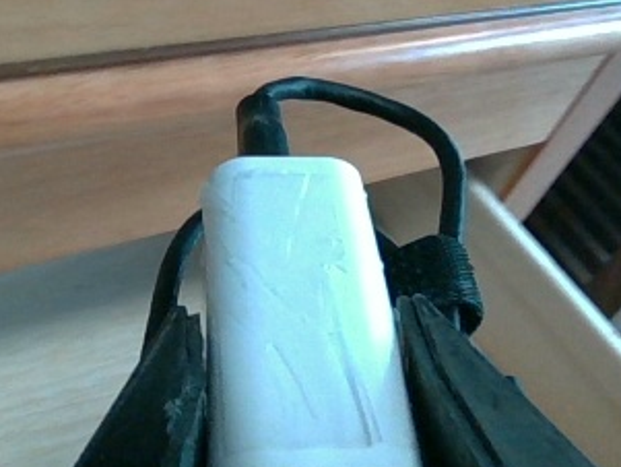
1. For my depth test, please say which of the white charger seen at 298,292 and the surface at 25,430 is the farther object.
surface at 25,430
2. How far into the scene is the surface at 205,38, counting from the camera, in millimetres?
232
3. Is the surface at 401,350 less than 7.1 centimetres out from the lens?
no
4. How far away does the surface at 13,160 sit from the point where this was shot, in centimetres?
23.6
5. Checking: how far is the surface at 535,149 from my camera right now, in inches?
16.6
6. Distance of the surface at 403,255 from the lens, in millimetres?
123
